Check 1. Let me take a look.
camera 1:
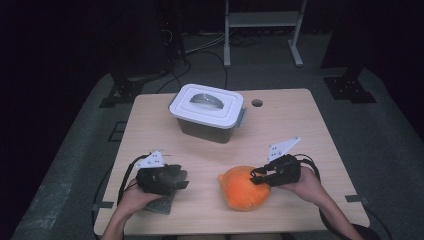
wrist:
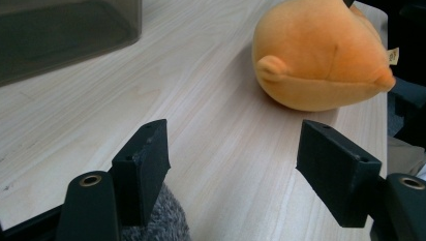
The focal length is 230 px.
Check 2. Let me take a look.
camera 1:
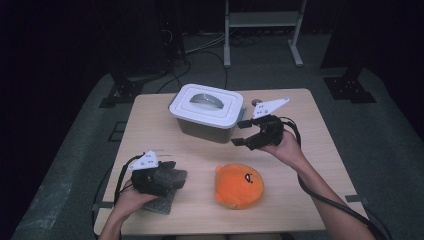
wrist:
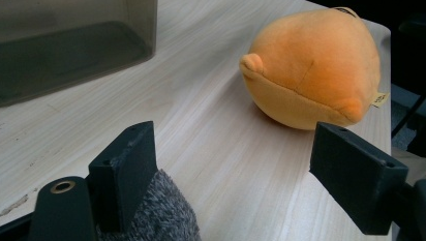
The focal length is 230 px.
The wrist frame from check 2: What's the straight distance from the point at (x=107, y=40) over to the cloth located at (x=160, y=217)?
Roughly 19.1 centimetres.
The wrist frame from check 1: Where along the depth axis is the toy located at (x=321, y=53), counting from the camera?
Roughly 17.3 centimetres.
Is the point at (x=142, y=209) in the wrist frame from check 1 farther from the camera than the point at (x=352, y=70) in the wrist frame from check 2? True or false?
False.
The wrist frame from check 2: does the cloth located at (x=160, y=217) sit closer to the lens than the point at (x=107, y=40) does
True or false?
True.
